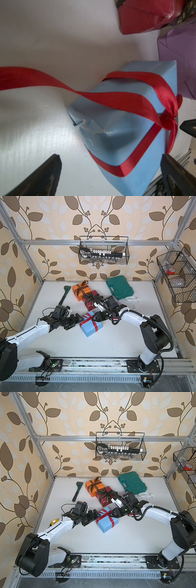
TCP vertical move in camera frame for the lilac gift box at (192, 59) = Up.
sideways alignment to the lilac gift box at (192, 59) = Right by 15.0 cm.
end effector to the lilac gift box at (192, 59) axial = 14.8 cm.
